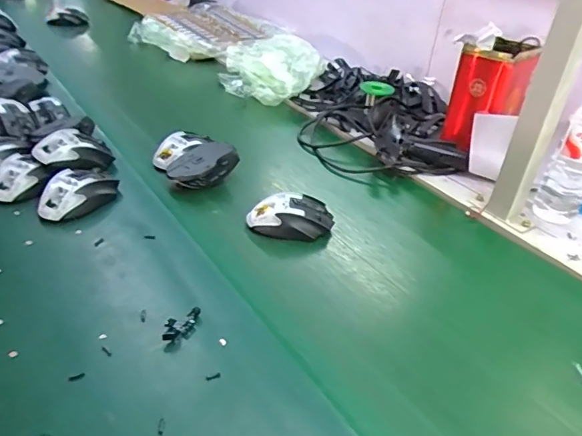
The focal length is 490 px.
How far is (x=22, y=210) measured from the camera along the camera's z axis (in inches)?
26.33

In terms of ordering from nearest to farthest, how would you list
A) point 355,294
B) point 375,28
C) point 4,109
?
1. point 355,294
2. point 4,109
3. point 375,28

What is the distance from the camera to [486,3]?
3.215 feet

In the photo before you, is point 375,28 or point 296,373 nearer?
point 296,373

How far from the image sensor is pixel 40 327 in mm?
496

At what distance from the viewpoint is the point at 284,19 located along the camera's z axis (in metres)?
1.504

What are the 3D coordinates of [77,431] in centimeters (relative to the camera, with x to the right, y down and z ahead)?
(-17.8, 17.9, 40.9)

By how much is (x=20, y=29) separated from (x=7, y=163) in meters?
0.845

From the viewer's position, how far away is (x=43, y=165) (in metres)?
0.693

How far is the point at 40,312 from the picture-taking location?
51.1 cm

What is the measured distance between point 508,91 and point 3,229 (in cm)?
77.5

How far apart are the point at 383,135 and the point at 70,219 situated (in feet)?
1.725

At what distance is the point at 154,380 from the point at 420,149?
575mm

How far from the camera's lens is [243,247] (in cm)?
63.7

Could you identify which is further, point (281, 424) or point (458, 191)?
point (458, 191)

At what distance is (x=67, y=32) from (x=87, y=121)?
2.675 ft

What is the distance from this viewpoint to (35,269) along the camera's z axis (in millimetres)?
573

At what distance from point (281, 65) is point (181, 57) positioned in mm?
326

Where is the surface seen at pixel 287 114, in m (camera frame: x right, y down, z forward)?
(-0.008, -0.233, 1.102)

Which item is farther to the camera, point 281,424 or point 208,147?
point 208,147

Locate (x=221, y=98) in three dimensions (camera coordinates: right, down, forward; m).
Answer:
(-0.156, -0.268, 1.095)

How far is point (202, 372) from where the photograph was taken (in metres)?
0.468

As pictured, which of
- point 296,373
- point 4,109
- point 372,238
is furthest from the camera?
point 4,109
